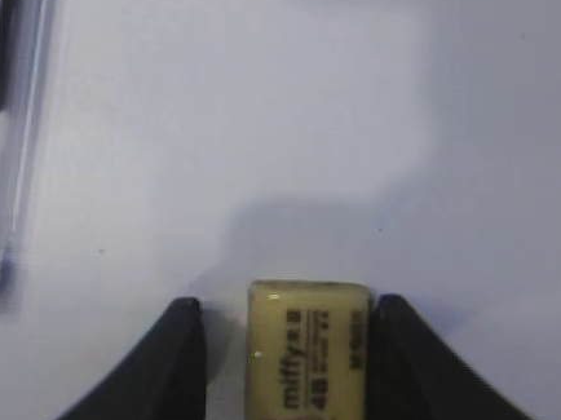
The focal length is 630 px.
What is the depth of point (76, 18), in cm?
12.4
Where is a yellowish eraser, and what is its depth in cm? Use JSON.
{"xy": [306, 378], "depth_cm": 11.3}
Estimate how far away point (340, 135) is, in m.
0.124
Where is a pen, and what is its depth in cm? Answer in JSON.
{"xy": [9, 106], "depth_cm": 12.5}
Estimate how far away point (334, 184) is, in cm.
12.4
